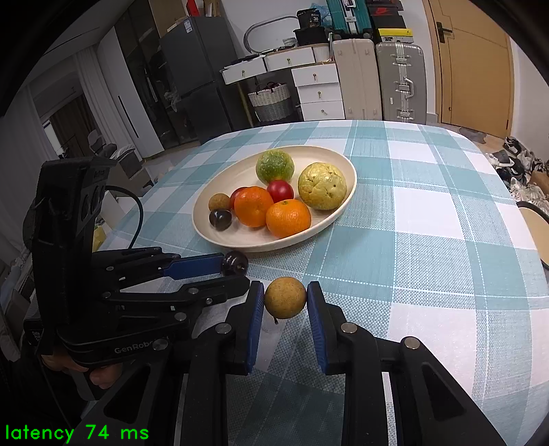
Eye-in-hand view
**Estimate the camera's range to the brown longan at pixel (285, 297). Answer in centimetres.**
11.2 centimeters

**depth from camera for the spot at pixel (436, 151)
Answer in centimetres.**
25.8 centimeters

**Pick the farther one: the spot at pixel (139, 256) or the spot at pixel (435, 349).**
the spot at pixel (139, 256)

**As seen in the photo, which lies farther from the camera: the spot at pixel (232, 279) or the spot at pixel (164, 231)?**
the spot at pixel (164, 231)

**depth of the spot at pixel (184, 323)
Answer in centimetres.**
9.8 centimeters

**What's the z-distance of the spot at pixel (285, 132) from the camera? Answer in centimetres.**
42.7 centimeters

